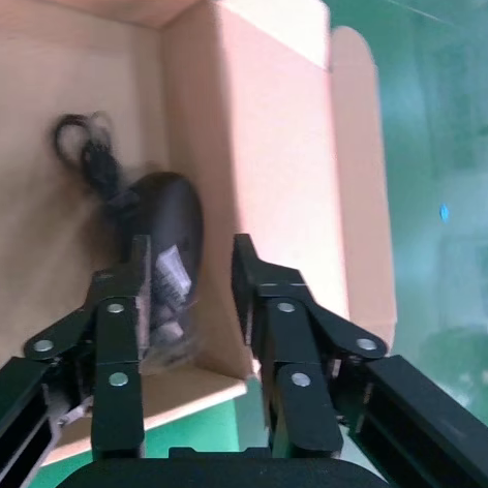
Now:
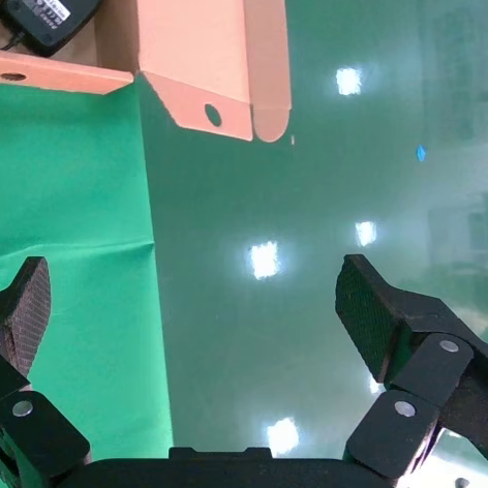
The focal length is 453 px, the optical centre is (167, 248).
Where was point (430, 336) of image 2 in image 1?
on the gripper
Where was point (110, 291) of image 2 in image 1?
out of view
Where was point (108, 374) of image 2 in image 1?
out of view
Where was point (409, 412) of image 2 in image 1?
on the gripper
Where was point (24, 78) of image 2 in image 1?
hidden
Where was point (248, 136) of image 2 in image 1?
hidden
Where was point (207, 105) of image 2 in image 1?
hidden
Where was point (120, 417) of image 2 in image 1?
out of view
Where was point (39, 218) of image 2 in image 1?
out of view
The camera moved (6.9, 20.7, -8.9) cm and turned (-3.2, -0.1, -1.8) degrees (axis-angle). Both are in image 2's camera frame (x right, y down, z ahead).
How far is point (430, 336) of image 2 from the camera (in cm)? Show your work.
Same point in image 1: it moves with the camera, so can't triangulate
Depth by eye ≈ 10.2 cm
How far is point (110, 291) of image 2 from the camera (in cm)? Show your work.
Same point in image 1: out of view, so can't triangulate
Depth by eye ≈ 40.5 cm
